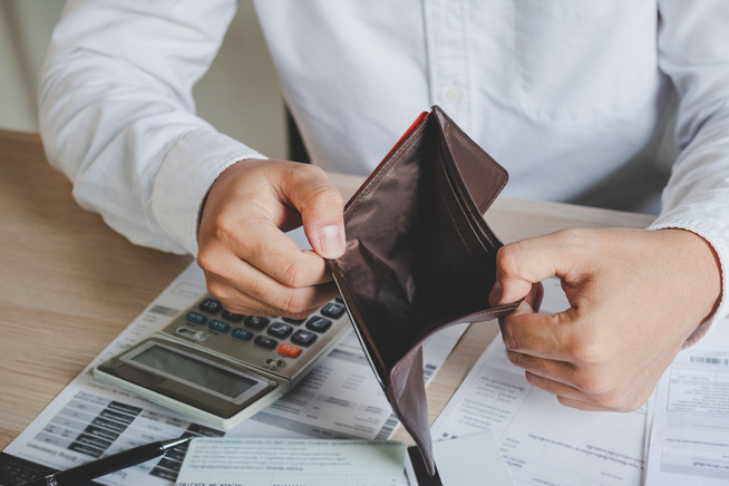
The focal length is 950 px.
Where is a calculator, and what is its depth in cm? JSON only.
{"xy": [225, 360], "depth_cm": 53.3}
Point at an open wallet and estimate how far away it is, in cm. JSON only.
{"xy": [418, 256], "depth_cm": 50.9}
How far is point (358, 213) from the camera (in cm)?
49.4
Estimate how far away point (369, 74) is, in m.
0.753
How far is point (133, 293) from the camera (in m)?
0.609
